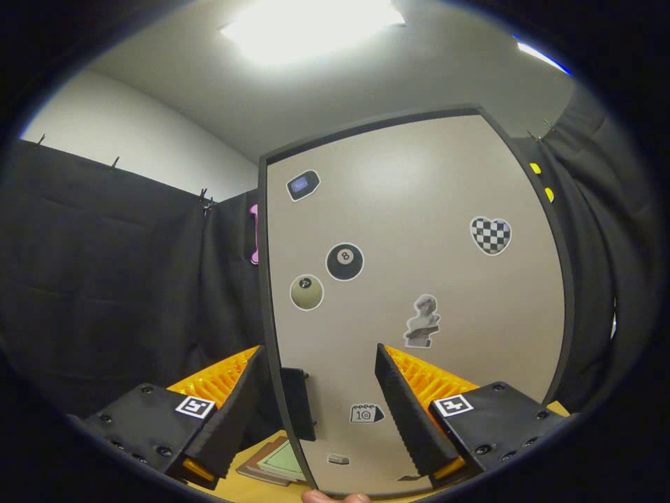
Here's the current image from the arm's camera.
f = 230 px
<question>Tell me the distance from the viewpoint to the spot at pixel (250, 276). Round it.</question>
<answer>Roughly 98 cm from the viewpoint.</answer>
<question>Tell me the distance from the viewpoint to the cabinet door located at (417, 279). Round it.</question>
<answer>Roughly 22 cm from the viewpoint.</answer>
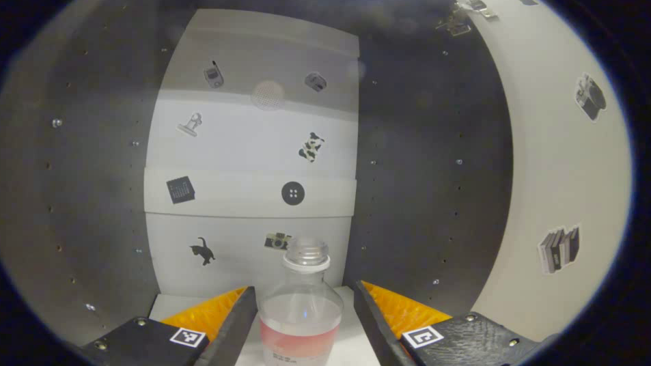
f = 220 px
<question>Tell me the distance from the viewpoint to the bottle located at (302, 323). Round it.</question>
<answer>Roughly 12 cm from the viewpoint.</answer>
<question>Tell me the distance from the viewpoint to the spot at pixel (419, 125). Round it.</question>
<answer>Roughly 27 cm from the viewpoint.</answer>
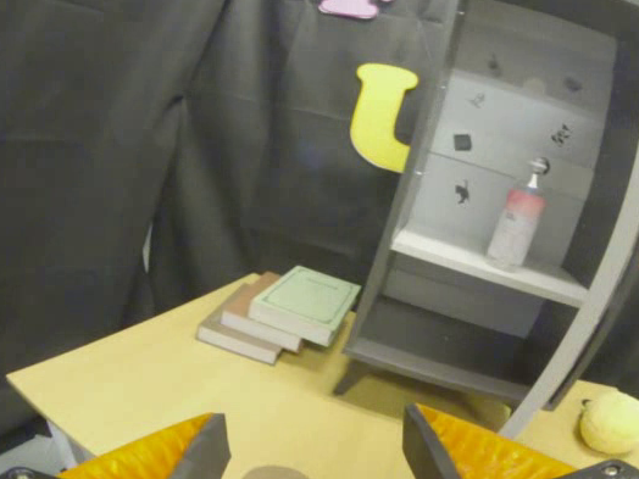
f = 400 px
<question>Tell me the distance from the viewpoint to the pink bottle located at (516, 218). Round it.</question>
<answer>Roughly 56 cm from the viewpoint.</answer>
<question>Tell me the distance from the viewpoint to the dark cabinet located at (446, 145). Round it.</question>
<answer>Roughly 80 cm from the viewpoint.</answer>
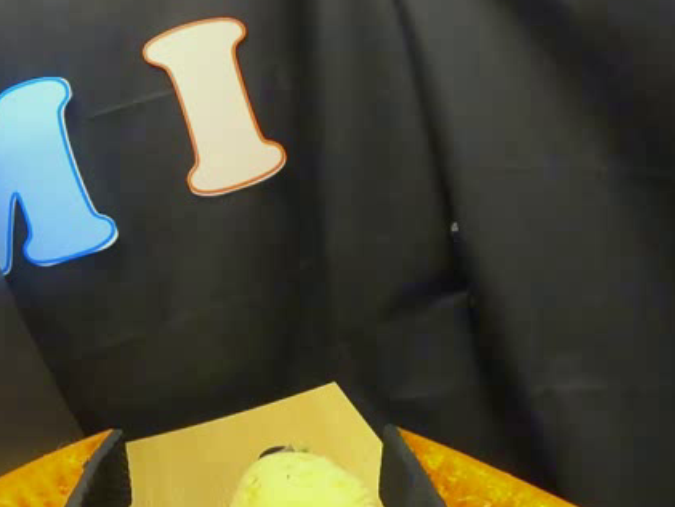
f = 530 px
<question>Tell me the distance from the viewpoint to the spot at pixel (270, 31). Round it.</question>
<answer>Roughly 79 cm from the viewpoint.</answer>
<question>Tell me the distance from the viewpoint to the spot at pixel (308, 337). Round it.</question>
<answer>Roughly 92 cm from the viewpoint.</answer>
